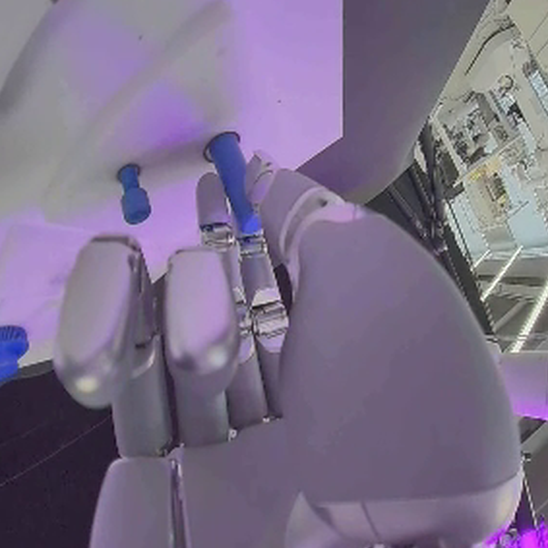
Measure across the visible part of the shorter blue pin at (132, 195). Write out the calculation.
True size ≈ 2.4 cm
Edge pixels: (125, 166), (140, 224)
Size in pixels = √((140 - 125)² + (224 - 166)²) = 60 px
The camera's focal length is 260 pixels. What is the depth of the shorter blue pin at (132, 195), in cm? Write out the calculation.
Distance = focal length · true size / size in pixels = 260 · 2.4 / 60 = 10.4 cm
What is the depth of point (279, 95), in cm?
13.8
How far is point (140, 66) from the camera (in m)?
0.071
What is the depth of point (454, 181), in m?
2.974
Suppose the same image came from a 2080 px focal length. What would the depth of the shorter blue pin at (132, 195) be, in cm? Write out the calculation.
Distance = focal length · true size / size in pixels = 2080 · 2.4 / 60 = 83.2 cm
